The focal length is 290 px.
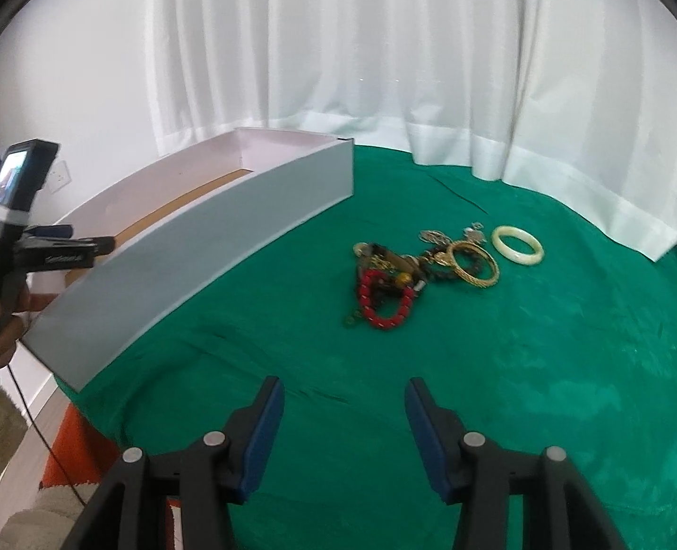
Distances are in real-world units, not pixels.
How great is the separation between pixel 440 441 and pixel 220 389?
0.183 metres

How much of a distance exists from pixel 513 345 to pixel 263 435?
22.9 cm

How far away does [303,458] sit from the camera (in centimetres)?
16.4

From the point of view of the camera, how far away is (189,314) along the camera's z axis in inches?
9.88

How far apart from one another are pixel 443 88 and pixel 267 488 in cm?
66.1

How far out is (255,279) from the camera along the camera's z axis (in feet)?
0.957

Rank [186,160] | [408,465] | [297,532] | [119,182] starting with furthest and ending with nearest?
[186,160] → [119,182] → [408,465] → [297,532]

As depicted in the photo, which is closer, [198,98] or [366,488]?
[366,488]

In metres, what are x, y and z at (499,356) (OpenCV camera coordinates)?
(0.138, 0.067, 0.214)

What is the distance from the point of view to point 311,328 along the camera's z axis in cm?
25.2

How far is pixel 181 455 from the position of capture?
60 millimetres

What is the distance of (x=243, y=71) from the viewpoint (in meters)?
0.620

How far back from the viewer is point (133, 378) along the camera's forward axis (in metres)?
0.193

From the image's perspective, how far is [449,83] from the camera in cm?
45.8

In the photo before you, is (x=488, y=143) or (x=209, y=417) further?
(x=488, y=143)

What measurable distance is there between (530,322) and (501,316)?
3.4 cm

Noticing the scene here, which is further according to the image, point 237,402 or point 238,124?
point 238,124

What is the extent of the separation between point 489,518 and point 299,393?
0.180 m

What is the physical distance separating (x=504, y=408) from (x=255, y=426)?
0.616 feet

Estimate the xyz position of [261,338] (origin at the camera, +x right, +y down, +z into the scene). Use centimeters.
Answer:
(-6.6, 5.4, 24.0)

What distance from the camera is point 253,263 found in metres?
0.310

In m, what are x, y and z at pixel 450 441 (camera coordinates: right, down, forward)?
(0.033, 0.048, 0.070)

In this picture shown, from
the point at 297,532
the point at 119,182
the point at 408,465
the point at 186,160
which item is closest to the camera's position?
the point at 297,532
